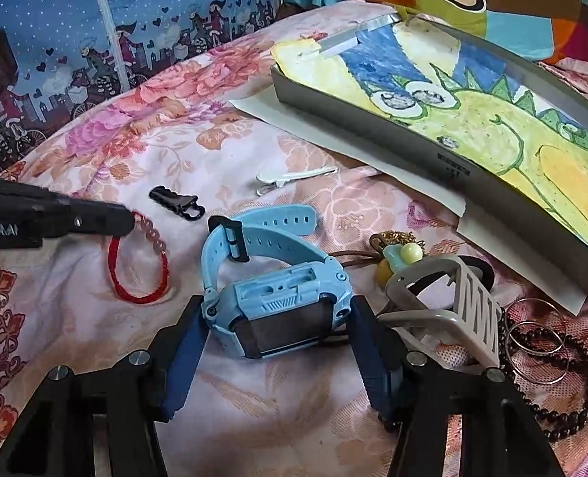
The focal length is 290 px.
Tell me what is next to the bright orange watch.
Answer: The watch is light blue, not orange.
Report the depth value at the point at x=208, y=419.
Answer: Roughly 0.099 meters.
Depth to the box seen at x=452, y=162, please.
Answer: 0.152 meters.
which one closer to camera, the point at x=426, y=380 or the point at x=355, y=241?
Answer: the point at x=426, y=380
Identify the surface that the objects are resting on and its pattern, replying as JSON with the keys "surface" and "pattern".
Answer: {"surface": "fabric", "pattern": "floral"}
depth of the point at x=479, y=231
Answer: Estimated at 0.152 meters.
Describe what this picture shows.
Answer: A black gripper is positioned around a light blue watch on a pink floral cloth, with jewelry, hair accessories and a box with a colorful drawing nearby.
